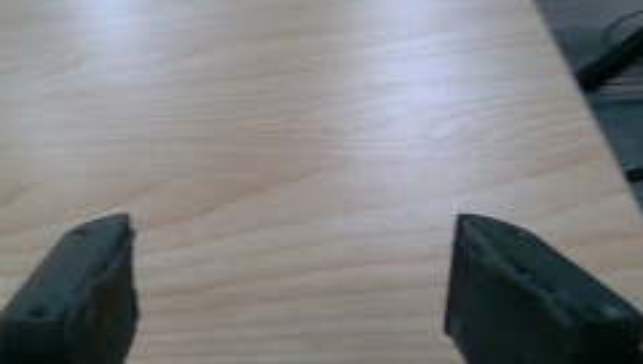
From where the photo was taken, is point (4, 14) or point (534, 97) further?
point (4, 14)

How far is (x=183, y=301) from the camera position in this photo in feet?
0.53

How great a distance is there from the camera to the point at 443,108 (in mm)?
223

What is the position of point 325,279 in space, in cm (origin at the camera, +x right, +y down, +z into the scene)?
(0.1, 2.8, 16.4)

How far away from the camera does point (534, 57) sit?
245 millimetres

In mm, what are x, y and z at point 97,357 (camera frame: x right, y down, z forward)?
(-30, 23, 73)

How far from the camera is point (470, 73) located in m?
0.24

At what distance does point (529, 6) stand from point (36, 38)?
252 millimetres

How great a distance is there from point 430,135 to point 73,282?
0.16 m

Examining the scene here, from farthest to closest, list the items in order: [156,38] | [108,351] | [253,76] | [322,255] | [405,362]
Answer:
[156,38]
[253,76]
[322,255]
[405,362]
[108,351]

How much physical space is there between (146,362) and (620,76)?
1.37 metres

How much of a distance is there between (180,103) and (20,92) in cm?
8.8

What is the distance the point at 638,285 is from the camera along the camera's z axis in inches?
6.13

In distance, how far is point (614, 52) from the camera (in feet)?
4.08

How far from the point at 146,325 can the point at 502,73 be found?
0.17m

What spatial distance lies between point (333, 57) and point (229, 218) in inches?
4.11

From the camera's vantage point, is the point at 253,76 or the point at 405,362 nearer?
the point at 405,362

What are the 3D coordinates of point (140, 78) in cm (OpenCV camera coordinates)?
(-8.4, -4.8, 26.5)

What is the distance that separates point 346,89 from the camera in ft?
0.79

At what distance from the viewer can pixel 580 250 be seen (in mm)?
166

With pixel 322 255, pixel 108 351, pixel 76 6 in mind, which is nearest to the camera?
pixel 108 351

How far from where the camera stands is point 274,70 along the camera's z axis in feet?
0.84

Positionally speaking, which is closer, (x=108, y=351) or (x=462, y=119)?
(x=108, y=351)
